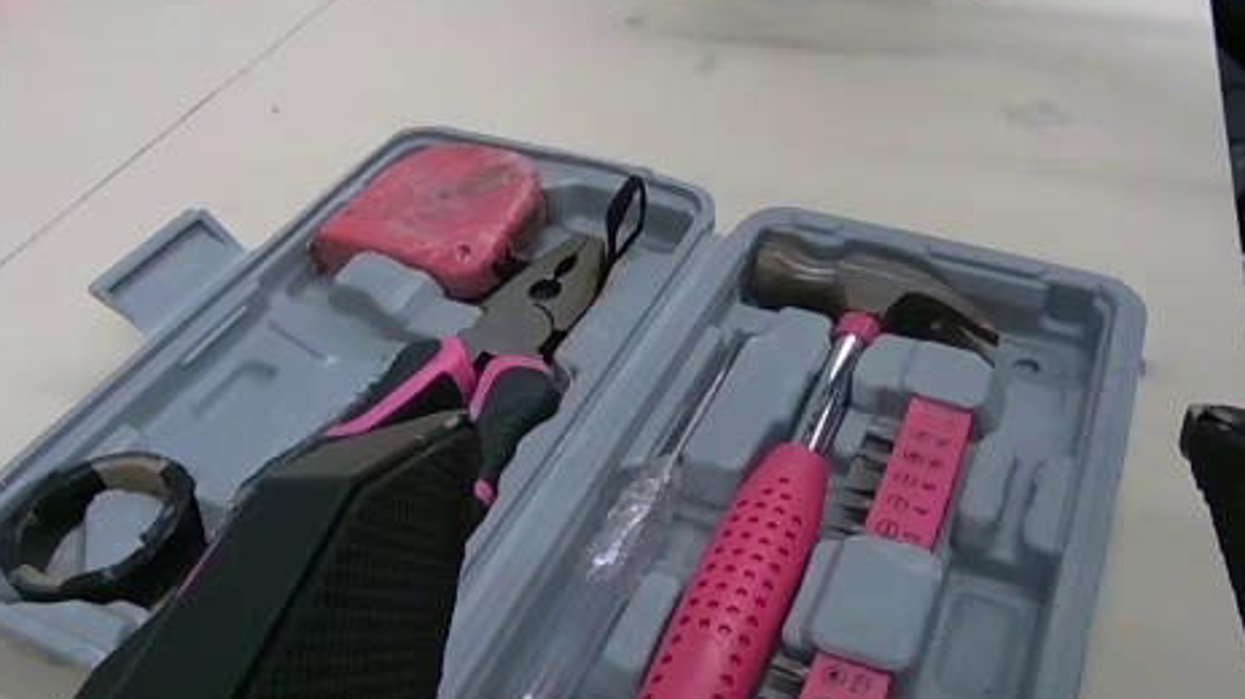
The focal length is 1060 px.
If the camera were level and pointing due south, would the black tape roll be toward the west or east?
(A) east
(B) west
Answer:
(A)
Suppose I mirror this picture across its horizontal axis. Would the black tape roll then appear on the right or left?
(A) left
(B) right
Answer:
(A)
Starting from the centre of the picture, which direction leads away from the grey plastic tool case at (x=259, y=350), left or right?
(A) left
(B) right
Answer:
(B)
